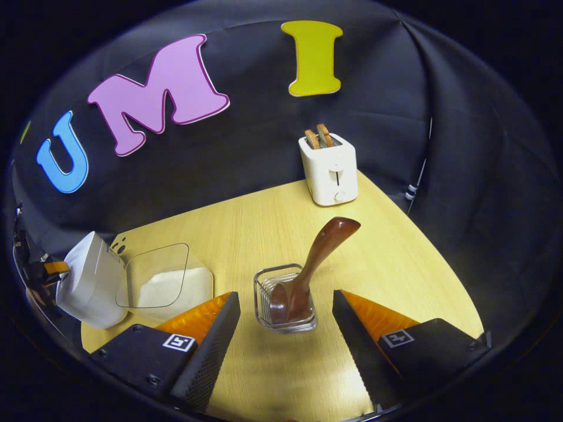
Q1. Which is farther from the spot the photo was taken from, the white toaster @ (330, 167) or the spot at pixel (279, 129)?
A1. The spot at pixel (279, 129)

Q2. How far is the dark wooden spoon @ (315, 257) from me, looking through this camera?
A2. 19.7 cm

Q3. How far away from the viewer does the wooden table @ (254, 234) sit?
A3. 48.6 cm

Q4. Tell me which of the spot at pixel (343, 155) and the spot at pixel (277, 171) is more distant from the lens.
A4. The spot at pixel (277, 171)

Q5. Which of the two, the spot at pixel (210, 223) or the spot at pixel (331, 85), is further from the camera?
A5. The spot at pixel (210, 223)

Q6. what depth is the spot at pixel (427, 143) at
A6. 47.2 cm

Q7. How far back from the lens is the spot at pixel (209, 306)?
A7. 11.2 cm

